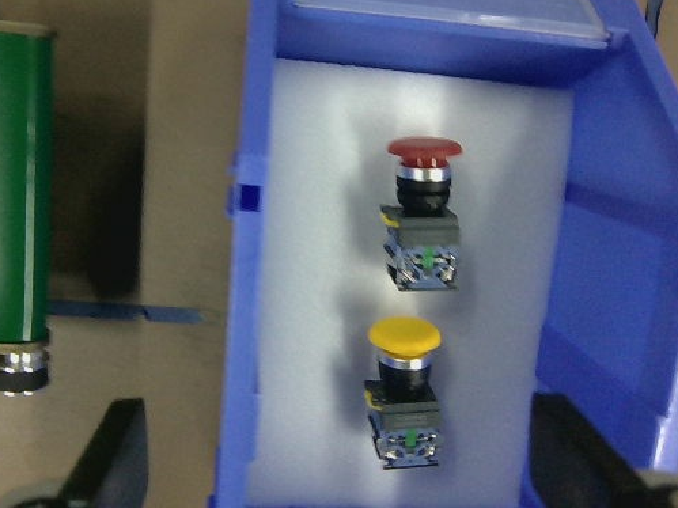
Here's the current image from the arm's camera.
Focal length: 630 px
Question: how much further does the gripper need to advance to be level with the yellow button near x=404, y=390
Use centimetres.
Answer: 17.5 cm

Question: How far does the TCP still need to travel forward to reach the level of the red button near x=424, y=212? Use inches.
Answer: 6.8 in

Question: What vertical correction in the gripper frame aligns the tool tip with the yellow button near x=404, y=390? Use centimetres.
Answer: 7.5 cm down

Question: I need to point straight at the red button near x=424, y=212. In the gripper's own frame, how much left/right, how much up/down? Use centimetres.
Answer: 5.9 cm to the right, 2.3 cm up

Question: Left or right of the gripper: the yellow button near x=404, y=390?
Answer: Right

